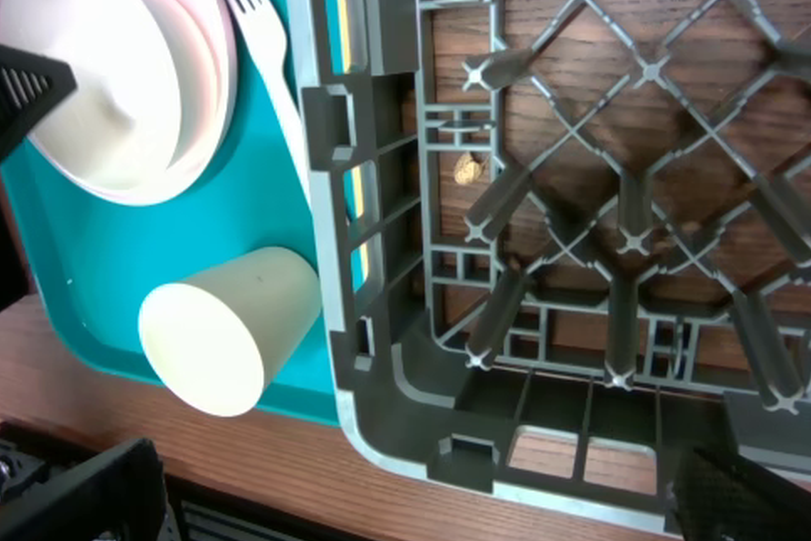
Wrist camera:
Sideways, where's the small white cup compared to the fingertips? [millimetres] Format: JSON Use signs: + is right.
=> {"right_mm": -95}
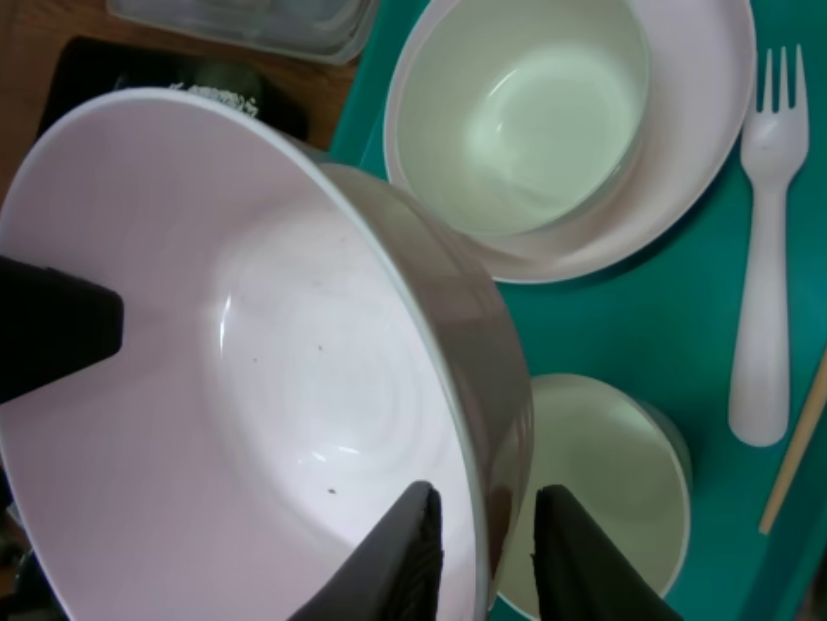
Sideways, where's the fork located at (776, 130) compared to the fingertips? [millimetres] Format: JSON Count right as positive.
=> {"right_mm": 117}
